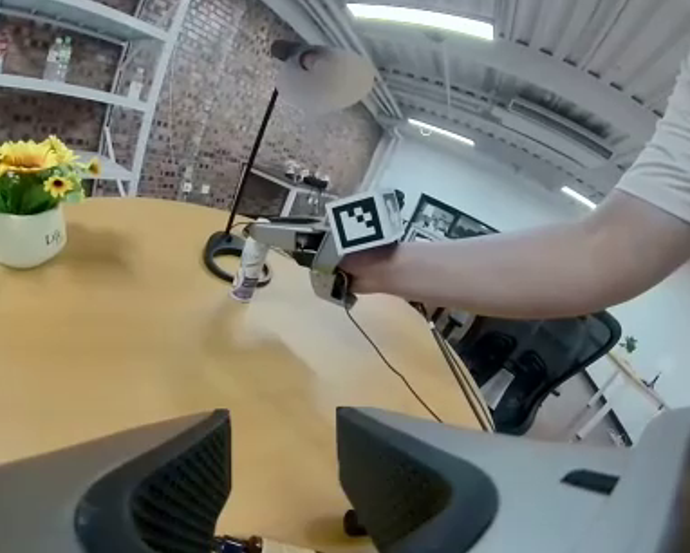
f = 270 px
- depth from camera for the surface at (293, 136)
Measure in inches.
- Roughly 135.6 inches
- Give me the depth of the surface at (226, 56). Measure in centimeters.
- Roughly 193.7 centimeters
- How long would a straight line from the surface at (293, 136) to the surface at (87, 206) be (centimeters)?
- Roughly 349.3 centimeters
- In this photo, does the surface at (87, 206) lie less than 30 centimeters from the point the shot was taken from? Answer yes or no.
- No
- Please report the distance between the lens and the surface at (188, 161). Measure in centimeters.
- Roughly 221.0 centimeters
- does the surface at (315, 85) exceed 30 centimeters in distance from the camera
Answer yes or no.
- Yes
